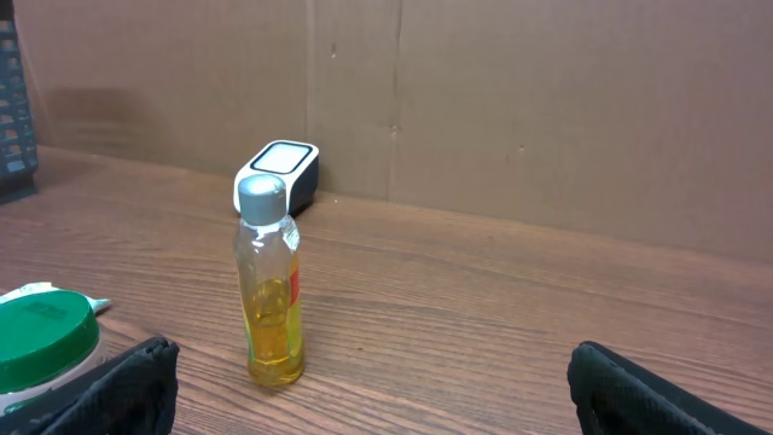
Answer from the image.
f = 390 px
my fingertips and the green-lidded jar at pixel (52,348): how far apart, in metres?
0.238 m
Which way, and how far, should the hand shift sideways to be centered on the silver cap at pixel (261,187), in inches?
3.1 in to the left
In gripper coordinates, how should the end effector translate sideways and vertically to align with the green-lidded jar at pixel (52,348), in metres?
0.194 m to the left and 0.094 m down
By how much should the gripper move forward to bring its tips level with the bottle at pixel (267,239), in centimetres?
16.0 cm
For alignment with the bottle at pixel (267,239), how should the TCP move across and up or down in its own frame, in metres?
0.079 m to the left and 0.053 m down
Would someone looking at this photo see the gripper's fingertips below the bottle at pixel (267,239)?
yes
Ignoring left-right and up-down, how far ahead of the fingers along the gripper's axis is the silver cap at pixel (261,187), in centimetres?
16.6 cm
